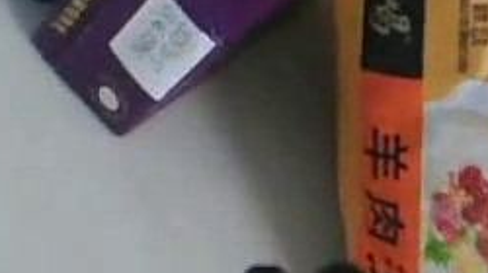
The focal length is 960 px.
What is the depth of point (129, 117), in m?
0.212
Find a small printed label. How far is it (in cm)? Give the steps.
Location: (159, 47)
Opposite edges: (133, 18), (188, 73)
Span in the image = √((188 − 133)² + (73 − 18)²) = 78 px
Physical span ≈ 1.6 cm
Depth = focal length × physical span / span in the image = 960 × 1.6 / 78 = 19.7 cm
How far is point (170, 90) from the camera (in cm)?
20.4
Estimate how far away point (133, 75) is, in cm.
20.4
